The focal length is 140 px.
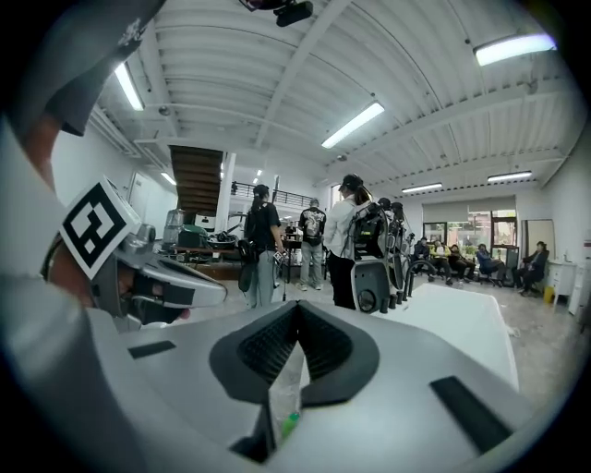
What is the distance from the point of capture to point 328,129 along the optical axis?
2.213m

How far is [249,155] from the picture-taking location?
9.338ft

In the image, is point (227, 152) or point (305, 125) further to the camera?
point (227, 152)

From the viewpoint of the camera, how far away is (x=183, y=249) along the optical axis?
1348 mm

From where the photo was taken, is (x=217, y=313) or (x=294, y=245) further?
(x=294, y=245)

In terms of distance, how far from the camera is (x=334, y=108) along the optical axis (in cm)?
170.4

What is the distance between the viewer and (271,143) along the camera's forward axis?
9.169ft

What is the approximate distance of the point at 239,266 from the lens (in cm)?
275.3

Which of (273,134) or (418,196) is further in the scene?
(418,196)

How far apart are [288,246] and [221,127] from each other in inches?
110.17

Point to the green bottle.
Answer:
(289, 424)

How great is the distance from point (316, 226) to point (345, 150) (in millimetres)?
1939

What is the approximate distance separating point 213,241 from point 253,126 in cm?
227.0

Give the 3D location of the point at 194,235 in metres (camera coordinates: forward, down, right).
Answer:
(1.418, 0.029, -1.191)

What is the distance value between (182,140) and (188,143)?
15.6 cm

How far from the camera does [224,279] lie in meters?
2.596

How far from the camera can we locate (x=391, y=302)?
73.1cm

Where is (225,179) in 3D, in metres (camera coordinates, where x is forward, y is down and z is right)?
(3.084, -1.299, -1.726)
